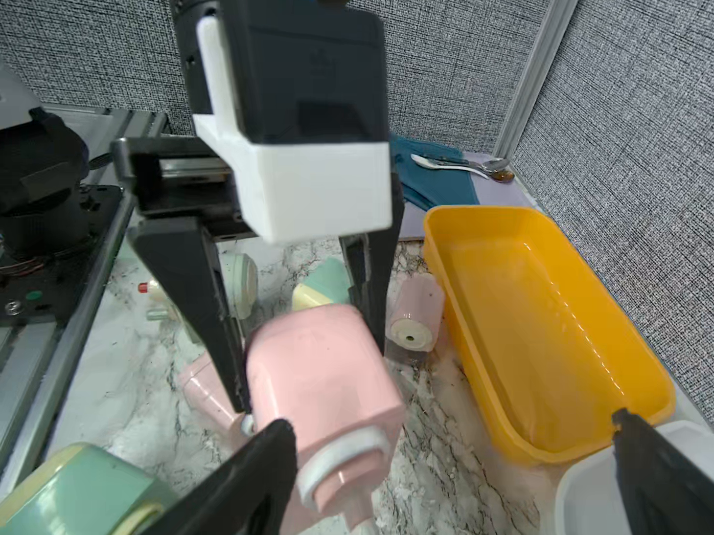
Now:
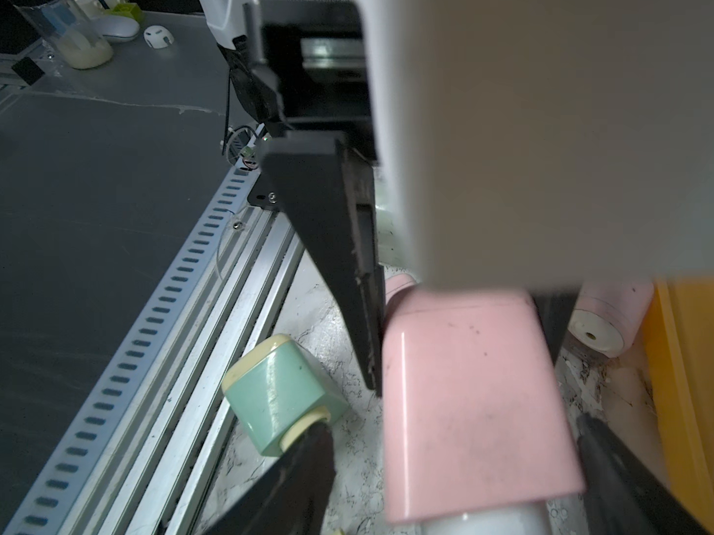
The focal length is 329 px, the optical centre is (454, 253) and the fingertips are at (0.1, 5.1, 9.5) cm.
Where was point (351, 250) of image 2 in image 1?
[213, 295]
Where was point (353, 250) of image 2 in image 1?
[215, 295]
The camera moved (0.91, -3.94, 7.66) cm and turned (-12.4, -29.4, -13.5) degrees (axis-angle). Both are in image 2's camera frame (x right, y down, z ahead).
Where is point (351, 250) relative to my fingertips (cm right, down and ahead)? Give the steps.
Same point in image 1: (213, 295)
Lens distortion: small
Corrected for the turn = (213, 295) rotated by (12.4, 29.4, 13.5) degrees = (418, 192)
Shift in x = 418 - 351 = 67 px
Pixels from centre = 418 - 454 = -36 px
Depth = (focal length * move right - pixels from centre * move ahead) / shift = (329 * 0.91 - (-36) * 7.66) / 67 = (299.39 - (-275.76)) / 67 = 575.15 / 67 = 8.6 cm
Right of the camera = (x - centre x) * depth / focal length = (351 - 454) * 8.6 / 329 = -2.7 cm
Down from the camera = (y - centre y) * depth / focal length = (250 - 253) * 8.6 / 329 = -0.1 cm
From the fingertips = (right, down, depth) - fingertips = (-2.7, -0.1, 8.6) - (0.1, 5.1, 9.5) = (-2.8, -5.2, -0.9) cm
Would the fingertips close on that exact spot? no
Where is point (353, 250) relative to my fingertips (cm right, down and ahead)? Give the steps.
Same point in image 1: (215, 295)
Lens distortion: small
Corrected for the turn = (215, 295) rotated by (12.4, 29.4, 13.5) degrees = (419, 192)
Shift in x = 419 - 353 = 66 px
Pixels from centre = 419 - 454 = -35 px
Depth = (focal length * move right - pixels from centre * move ahead) / shift = (329 * 0.91 - (-35) * 7.66) / 66 = (299.39 - (-268.1)) / 66 = 567.49 / 66 = 8.6 cm
Right of the camera = (x - centre x) * depth / focal length = (353 - 454) * 8.6 / 329 = -2.6 cm
Down from the camera = (y - centre y) * depth / focal length = (250 - 253) * 8.6 / 329 = -0.1 cm
From the fingertips = (right, down, depth) - fingertips = (-2.6, -0.1, 8.6) - (0.1, 5.1, 9.5) = (-2.7, -5.2, -0.9) cm
Would the fingertips close on that exact spot? no
